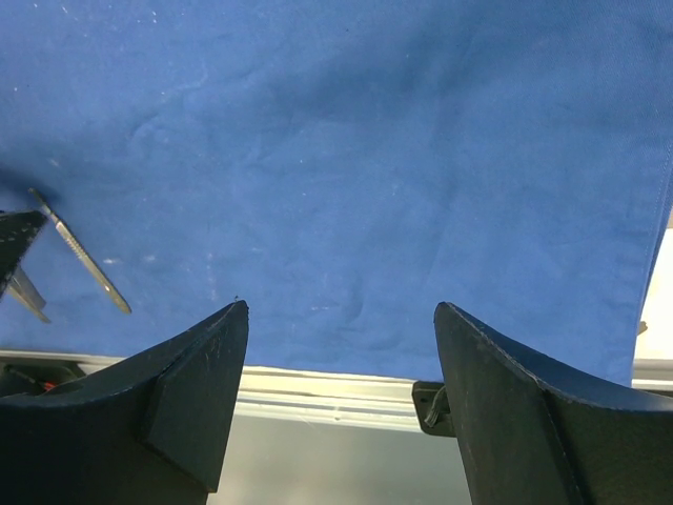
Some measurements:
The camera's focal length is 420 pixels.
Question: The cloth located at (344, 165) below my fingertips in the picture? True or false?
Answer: False.

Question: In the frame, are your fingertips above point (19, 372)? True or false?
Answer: True.

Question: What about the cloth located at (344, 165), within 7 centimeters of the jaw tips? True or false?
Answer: False.

